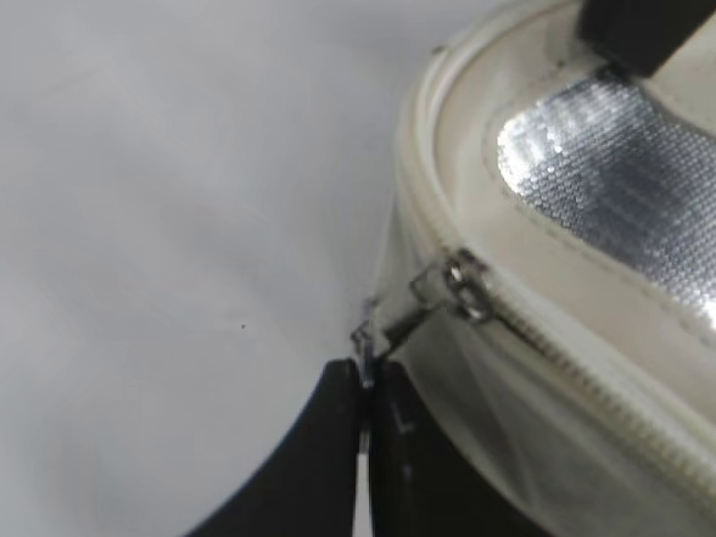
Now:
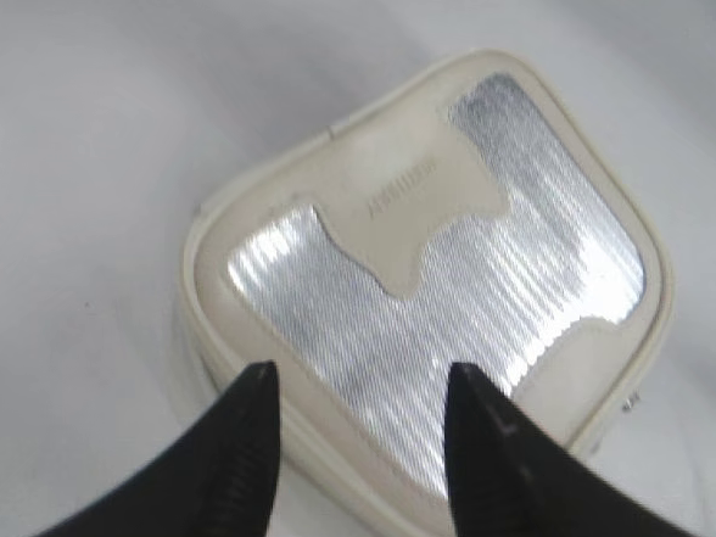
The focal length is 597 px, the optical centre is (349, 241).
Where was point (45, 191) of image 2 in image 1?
[177, 183]
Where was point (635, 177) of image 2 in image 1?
out of view
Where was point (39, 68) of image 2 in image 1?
[152, 38]
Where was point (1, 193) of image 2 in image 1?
[125, 191]
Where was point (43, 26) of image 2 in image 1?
out of view
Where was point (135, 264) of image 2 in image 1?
[299, 264]
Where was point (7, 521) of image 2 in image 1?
out of view
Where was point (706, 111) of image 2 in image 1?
out of view
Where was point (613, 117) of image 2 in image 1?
out of view
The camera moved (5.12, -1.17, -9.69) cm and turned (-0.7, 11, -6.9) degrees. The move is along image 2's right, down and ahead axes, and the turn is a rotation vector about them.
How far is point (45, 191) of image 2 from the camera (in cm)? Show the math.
In image 1: (177, 183)
Lens distortion: small
Without the rotation = (177, 183) rotated by (0.7, -11, 6.9) degrees = (53, 142)
Shift in y = 142 - 191 = -49 px
Pixels from centre = 142 - 241 = -99 px
Depth = (focal length * move down - pixels from centre * move ahead) / shift = (597 * (-1.17) - (-99) * (-9.69)) / (-49) = (-698.49 - 959.31) / (-49) = -1657.8 / (-49) = 33.8 cm
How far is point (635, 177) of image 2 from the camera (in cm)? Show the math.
In image 1: out of view, so can't triangulate
Depth by eye ~ 46.7 cm
